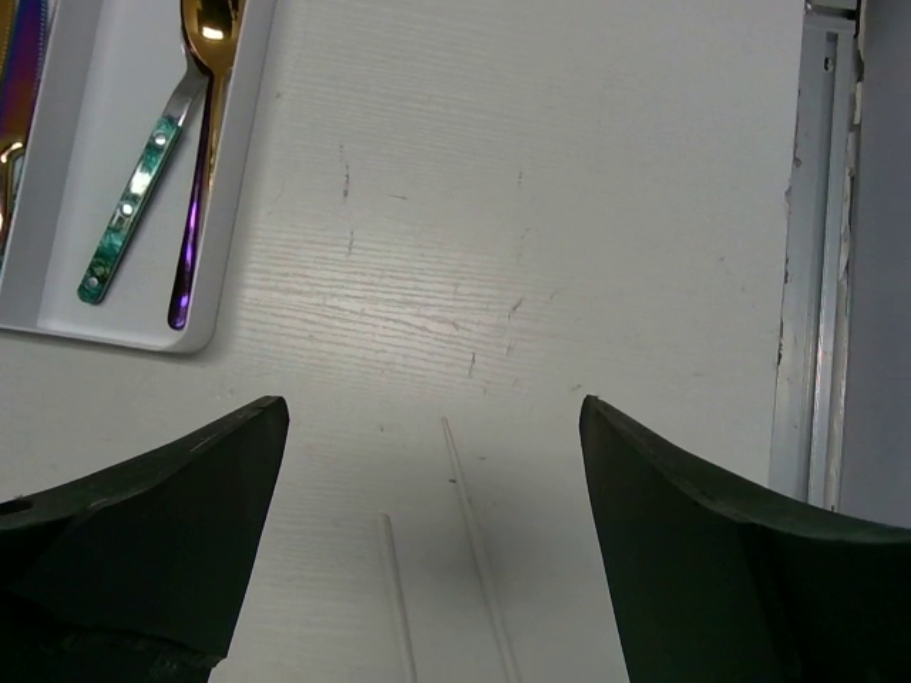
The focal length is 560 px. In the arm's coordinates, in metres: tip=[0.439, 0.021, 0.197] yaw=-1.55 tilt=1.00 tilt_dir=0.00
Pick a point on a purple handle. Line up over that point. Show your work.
Purple handle: pixel (178, 306)
Spot straight below the gripper: (435, 411)
Error right in the picture: about -0.151 m
Error up in the picture: about 0.059 m
Picture right, in the arm's axes = (cos(yaw), sin(yaw)) = (cos(-1.55), sin(-1.55)) = (0.021, -1.000)
Picture up, in the arm's axes = (-sin(yaw), cos(yaw)) = (1.000, 0.021)
Move = error right * picture right + error up * picture up = -0.151 * (0.021, -1.000) + 0.059 * (1.000, 0.021) = (0.056, 0.152) m
New position = tip + move = (0.439, 0.021) + (0.056, 0.152) = (0.495, 0.173) m
Length of the move = sqrt(0.056^2 + 0.152^2) = 0.162 m
Lined up before moving (within 0.02 m)? 0.162 >= 0.02, so no
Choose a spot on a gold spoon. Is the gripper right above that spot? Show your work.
Gold spoon: pixel (209, 20)
Spot straight below the gripper: (435, 411)
Error right in the picture: about -0.130 m
Error up in the picture: about 0.220 m
Picture right, in the arm's axes = (cos(yaw), sin(yaw)) = (cos(-1.55), sin(-1.55)) = (0.021, -1.000)
Picture up, in the arm's axes = (-sin(yaw), cos(yaw)) = (1.000, 0.021)
Move = error right * picture right + error up * picture up = -0.130 * (0.021, -1.000) + 0.220 * (1.000, 0.021) = (0.217, 0.135) m
New position = tip + move = (0.439, 0.021) + (0.217, 0.135) = (0.656, 0.156) m
Length of the move = sqrt(0.217^2 + 0.135^2) = 0.256 m
Lined up (within 0.02 m)? 0.256 >= 0.02, so no
